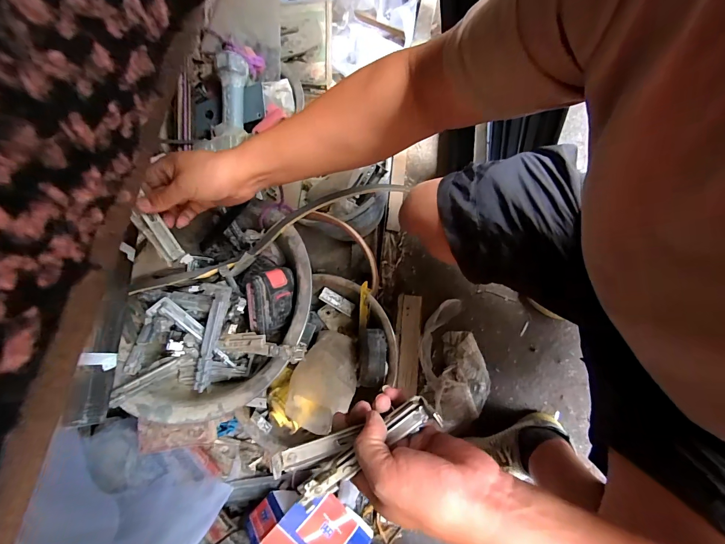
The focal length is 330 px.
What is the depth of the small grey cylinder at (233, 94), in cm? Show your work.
Endpoints: (231, 51), (231, 128)
Actual size ≈ 12.8 cm
Apparent size = 128 - 51 = 77 px
Depth = focal length × actual size / apparent size = 330 × 12.8 / 77 = 54.9 cm
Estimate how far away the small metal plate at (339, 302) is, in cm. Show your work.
Endpoints: (320, 292), (352, 311)
Actual size ≈ 8.9 cm
Apparent size = √((352 - 320)² + (311 - 292)²) = 37 px
Depth = focal length × actual size / apparent size = 330 × 8.9 / 37 = 79.4 cm
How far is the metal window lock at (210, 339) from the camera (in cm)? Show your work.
Endpoints: (225, 285), (198, 392)
Actual size ≈ 17.3 cm
Apparent size = √((225 - 198)² + (392 - 285)²) = 110 px
Depth = focal length × actual size / apparent size = 330 × 17.3 / 110 = 51.9 cm
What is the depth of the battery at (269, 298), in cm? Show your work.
Endpoints: (270, 269), (270, 339)
Actual size ≈ 11.2 cm
Apparent size = 339 - 269 = 70 px
Depth = focal length × actual size / apparent size = 330 × 11.2 / 70 = 52.8 cm
